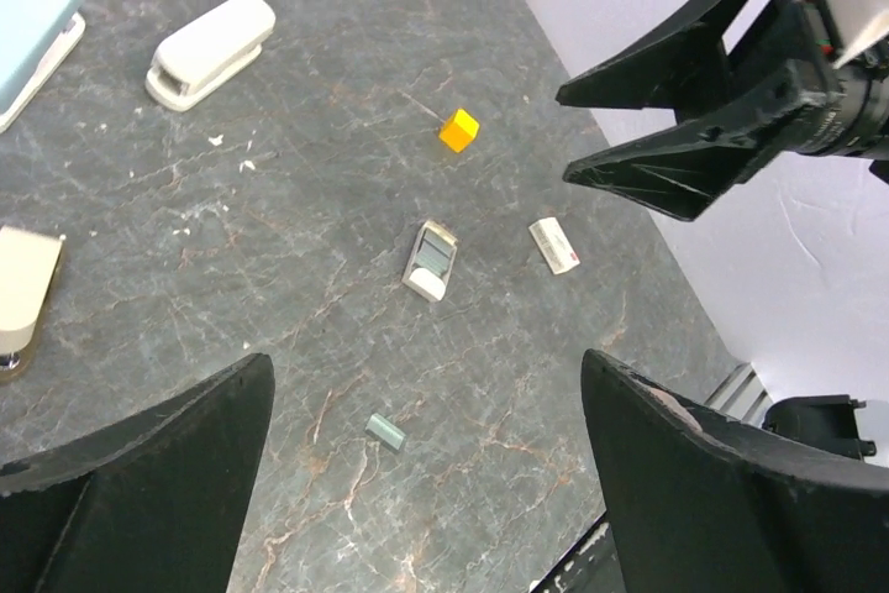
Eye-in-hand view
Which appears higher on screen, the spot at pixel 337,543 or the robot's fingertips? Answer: the robot's fingertips
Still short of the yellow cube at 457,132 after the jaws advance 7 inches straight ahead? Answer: yes
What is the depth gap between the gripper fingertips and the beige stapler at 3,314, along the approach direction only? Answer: 4.0 centimetres
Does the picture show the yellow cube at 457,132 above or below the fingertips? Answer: above
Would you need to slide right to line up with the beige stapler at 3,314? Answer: no
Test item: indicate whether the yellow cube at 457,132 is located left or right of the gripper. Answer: right
